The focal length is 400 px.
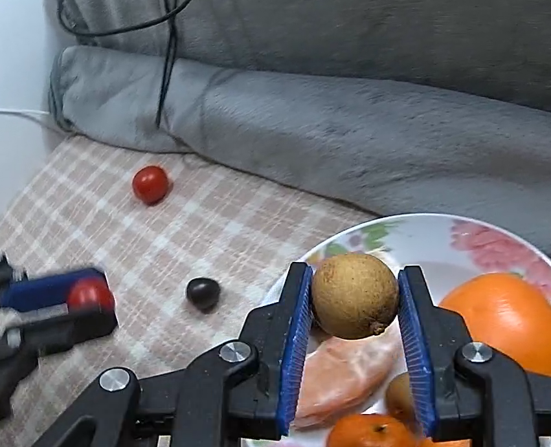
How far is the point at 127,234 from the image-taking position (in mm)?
330

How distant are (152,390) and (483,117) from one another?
8.26 inches

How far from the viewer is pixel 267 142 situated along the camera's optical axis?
283mm

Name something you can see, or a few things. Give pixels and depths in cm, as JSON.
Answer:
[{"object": "plate", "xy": [509, 250], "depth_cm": 19.0}, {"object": "brown fruit", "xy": [355, 296], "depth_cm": 10.7}]

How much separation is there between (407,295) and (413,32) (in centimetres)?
17.1

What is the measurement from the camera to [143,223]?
0.33 meters

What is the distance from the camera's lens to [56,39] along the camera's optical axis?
42.8 cm

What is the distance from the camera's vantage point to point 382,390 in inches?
7.43

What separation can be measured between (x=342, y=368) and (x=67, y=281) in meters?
0.14

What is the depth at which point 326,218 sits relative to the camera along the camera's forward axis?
0.28 m

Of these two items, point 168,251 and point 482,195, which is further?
point 168,251

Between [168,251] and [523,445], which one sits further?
[168,251]

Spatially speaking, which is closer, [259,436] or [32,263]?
[259,436]

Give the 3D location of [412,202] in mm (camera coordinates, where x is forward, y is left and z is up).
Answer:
(238, -85, 13)

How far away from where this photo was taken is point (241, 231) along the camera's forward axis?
0.973 feet

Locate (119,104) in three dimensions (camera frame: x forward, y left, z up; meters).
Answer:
(0.392, 0.172, 0.120)

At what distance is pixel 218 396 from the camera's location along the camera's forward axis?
6.9 centimetres

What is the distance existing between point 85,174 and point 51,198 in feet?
0.17
